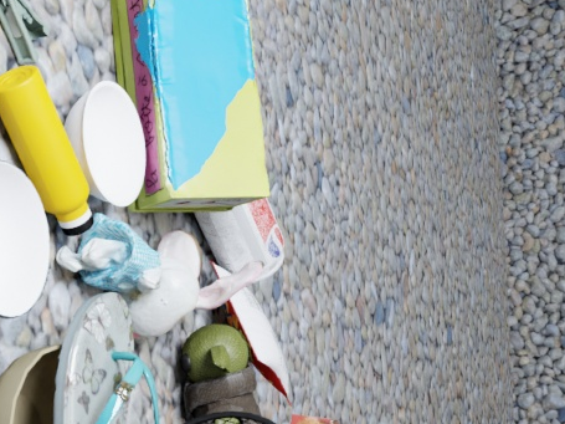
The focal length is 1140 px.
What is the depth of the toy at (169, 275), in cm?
102.8
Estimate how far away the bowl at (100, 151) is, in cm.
101.0
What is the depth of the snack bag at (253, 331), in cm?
123.9
